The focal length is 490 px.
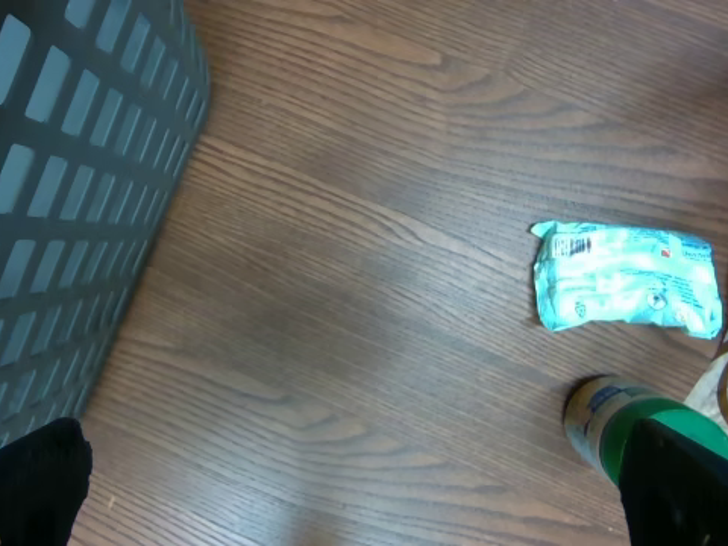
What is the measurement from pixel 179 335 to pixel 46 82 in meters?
0.252

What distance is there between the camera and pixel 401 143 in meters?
0.378

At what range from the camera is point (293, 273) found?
0.381 metres

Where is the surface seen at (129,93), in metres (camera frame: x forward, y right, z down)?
(0.223, -0.110, -0.084)

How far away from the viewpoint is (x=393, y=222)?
1.245ft

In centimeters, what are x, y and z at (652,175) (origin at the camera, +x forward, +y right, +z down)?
(37.8, 21.4, -7.3)

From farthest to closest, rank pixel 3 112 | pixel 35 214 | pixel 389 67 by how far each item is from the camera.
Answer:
pixel 389 67 > pixel 35 214 > pixel 3 112

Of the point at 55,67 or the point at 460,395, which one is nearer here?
the point at 55,67

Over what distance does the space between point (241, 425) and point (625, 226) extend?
0.331 meters

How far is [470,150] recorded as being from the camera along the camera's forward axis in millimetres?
378

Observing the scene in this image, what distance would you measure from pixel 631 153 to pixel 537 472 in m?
0.251

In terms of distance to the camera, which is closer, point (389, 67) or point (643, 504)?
point (643, 504)

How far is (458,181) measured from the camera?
37.9 centimetres

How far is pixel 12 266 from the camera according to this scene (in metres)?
0.187

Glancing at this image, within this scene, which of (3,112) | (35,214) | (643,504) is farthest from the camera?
(35,214)

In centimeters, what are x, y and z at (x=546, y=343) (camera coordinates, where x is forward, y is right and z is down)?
(38.2, 13.7, 5.3)

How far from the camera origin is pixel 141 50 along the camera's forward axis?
0.220m

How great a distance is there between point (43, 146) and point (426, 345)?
285 mm

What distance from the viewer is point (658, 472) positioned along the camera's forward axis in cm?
8.8

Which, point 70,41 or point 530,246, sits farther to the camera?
point 530,246

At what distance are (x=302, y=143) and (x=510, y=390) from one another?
0.247 meters

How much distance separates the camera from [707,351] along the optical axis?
0.382 meters
